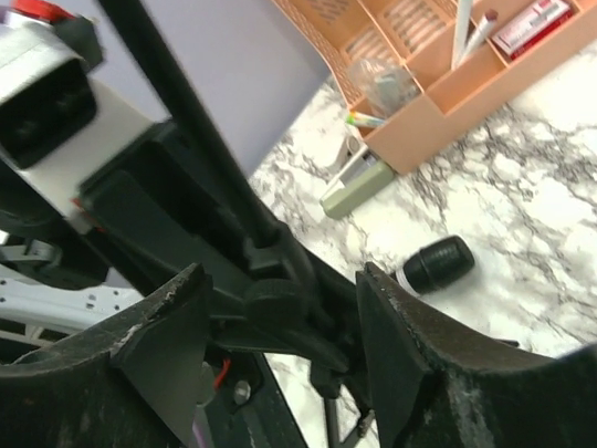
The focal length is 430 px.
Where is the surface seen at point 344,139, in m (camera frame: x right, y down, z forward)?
(0.063, -0.116, 0.598)

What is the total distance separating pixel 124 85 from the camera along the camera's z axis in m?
0.67

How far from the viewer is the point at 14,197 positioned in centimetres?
22.7

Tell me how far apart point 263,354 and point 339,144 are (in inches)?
12.64

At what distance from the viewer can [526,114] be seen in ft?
1.50

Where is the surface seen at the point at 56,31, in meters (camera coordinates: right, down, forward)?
(-0.090, -0.072, 0.158)

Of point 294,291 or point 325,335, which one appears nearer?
point 294,291

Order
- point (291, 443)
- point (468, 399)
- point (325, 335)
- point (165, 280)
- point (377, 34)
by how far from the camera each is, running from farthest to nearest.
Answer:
1. point (377, 34)
2. point (291, 443)
3. point (165, 280)
4. point (325, 335)
5. point (468, 399)

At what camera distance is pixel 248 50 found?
28.16 inches

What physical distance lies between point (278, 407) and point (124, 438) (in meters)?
0.49

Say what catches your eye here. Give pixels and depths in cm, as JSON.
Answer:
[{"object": "pale block", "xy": [357, 184], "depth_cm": 55.4}, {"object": "small black cylinder", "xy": [438, 264], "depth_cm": 42.1}]

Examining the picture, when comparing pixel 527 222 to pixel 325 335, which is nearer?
pixel 325 335

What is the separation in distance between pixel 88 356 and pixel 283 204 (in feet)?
2.03

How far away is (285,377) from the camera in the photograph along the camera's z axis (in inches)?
21.43

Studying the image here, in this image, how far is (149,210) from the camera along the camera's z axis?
17.6cm

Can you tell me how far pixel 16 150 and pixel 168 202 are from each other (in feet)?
0.20

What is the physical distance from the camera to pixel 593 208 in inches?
14.95

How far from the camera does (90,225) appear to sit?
0.18 metres
